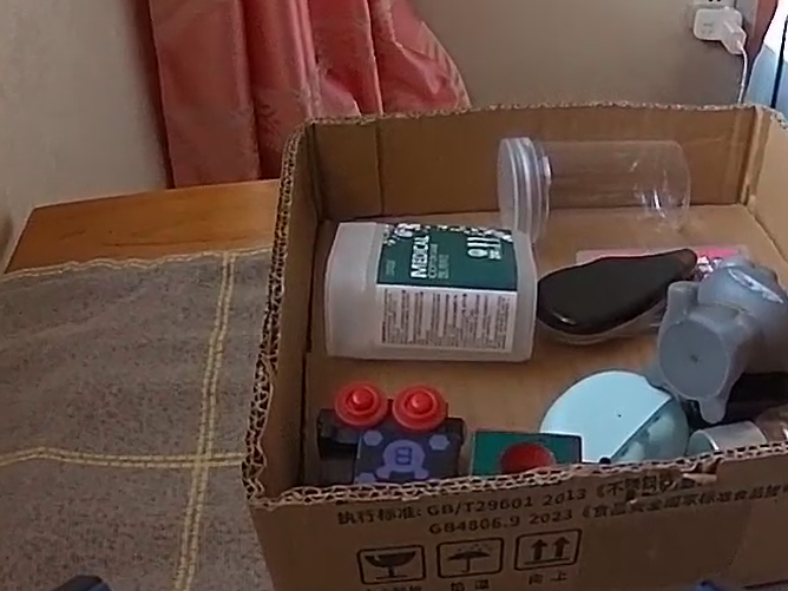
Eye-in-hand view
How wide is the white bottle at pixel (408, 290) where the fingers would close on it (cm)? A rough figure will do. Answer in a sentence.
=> The real width of the white bottle at pixel (408, 290) is roughly 8cm.
